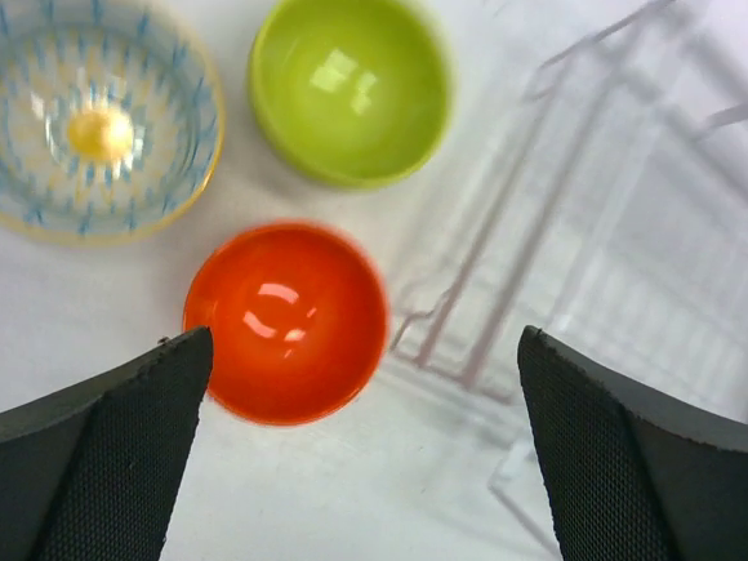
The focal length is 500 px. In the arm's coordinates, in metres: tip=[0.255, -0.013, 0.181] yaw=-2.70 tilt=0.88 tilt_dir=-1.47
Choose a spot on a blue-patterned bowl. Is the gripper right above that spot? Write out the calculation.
Blue-patterned bowl: pixel (97, 108)
Spot straight below the gripper: (268, 311)
Error right in the picture ≈ -0.088 m
Error up in the picture ≈ 0.109 m
Picture right, in the arm's axes = (cos(yaw), sin(yaw)) = (cos(-2.70), sin(-2.70)) = (-0.904, -0.427)
Picture up, in the arm's axes = (-sin(yaw), cos(yaw)) = (0.427, -0.904)
Move = error right × picture right + error up × picture up = -0.088 × (-0.904, -0.427) + 0.109 × (0.427, -0.904) = (0.126, -0.061) m
New position = tip + move = (0.255, -0.013) + (0.126, -0.061) = (0.381, -0.074) m
Distance to move = √(0.126² + (-0.061)²) = 0.140 m
Lined up (within 0.02 m)? 0.140 ≥ 0.02, so no
